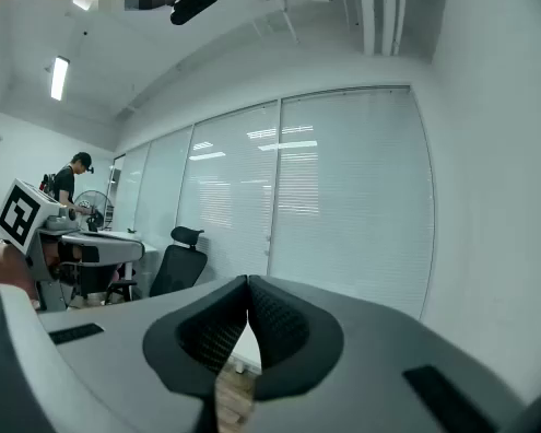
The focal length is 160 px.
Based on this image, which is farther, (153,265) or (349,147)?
(153,265)

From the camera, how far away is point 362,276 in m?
1.060

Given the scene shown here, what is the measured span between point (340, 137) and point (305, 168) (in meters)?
0.367

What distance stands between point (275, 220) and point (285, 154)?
54.7cm

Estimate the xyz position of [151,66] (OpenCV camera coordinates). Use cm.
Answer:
(-188.3, -244.0, 160.7)

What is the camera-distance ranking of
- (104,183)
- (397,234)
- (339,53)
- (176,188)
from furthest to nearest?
(104,183) > (176,188) > (339,53) > (397,234)

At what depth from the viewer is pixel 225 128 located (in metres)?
1.597

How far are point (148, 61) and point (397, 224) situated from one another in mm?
3734

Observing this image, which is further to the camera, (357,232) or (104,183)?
(104,183)

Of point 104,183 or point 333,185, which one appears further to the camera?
point 104,183

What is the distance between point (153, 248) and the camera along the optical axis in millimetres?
1926

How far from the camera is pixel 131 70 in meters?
1.568

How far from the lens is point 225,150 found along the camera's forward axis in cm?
157.5

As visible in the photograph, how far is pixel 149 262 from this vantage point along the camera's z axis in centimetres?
199.6

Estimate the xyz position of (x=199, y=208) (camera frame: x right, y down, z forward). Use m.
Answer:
(-0.759, -0.077, 1.669)

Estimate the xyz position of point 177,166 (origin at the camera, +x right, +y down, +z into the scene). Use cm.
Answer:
(-121.0, -63.8, 188.3)

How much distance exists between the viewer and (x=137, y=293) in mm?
2131

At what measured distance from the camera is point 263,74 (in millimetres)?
1413

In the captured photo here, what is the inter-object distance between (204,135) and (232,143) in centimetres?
48.8

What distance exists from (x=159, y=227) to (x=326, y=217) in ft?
6.761

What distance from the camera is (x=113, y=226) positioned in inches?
107.97

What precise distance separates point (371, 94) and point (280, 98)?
0.797 m

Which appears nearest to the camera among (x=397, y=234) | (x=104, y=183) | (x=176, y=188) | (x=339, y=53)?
(x=397, y=234)
